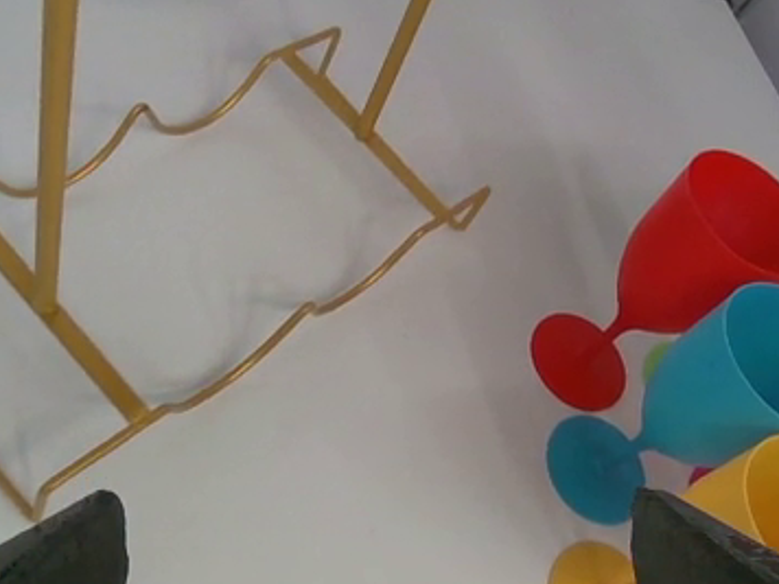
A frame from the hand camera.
Query: Moving the red disc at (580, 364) away from the photo's centre by pushing: which side is the pusher on, right or left?
Result: left
Query: If this photo were flipped vertically, which side would the red disc be on, left or right?
Result: right
